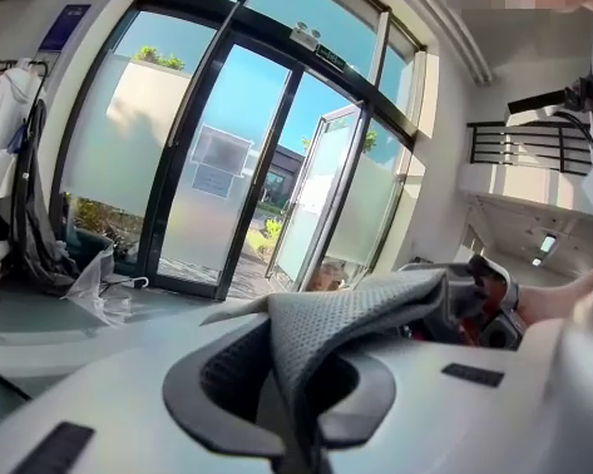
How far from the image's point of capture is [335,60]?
1.48m

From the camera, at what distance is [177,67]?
101.2 cm

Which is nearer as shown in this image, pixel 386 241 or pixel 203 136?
pixel 203 136

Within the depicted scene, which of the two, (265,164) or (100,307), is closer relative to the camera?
(100,307)

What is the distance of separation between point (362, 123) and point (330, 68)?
670 mm

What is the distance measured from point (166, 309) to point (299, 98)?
2.31m

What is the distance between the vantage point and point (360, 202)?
222.3cm

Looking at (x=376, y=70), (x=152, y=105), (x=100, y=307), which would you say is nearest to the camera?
(x=100, y=307)

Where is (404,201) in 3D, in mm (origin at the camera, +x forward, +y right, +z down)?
(2339, 1421, -450)

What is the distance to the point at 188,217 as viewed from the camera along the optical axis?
4.631ft

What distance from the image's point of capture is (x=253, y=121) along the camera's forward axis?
4.663 ft

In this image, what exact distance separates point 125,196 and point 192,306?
1085 mm

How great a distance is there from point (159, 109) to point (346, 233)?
88.81 inches

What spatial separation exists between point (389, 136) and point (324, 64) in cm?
122.3

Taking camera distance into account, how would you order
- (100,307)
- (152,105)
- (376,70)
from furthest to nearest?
(376,70) > (152,105) > (100,307)

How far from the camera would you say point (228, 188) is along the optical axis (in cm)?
149.2

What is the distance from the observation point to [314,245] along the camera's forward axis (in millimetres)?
2082

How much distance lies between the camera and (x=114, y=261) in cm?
117.9

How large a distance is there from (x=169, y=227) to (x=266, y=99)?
4.597 ft

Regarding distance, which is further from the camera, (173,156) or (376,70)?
(376,70)

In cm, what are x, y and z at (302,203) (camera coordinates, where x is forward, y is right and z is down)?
(236.0, 8.2, -41.8)

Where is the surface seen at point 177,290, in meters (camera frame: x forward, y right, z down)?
(1.496, -1.072, 0.506)

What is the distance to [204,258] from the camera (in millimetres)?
1564
